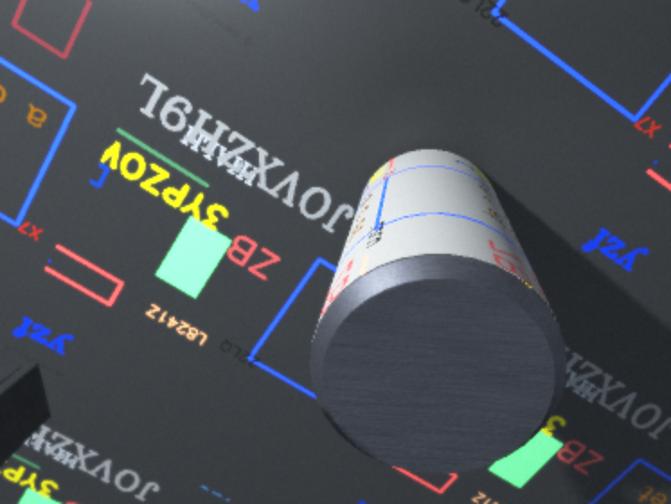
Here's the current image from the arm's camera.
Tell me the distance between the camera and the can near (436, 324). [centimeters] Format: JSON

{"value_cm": 12.0}

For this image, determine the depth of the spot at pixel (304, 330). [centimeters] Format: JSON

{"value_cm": 27.4}

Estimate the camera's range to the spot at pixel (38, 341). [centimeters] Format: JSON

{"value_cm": 30.2}

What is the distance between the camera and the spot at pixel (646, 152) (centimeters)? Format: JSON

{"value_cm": 20.6}

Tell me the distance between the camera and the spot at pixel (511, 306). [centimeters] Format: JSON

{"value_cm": 11.5}

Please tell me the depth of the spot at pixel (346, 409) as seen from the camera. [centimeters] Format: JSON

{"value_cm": 13.4}

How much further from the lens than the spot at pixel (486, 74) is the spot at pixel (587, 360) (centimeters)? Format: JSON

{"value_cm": 5.1}

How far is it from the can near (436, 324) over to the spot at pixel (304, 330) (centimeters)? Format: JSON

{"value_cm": 16.0}

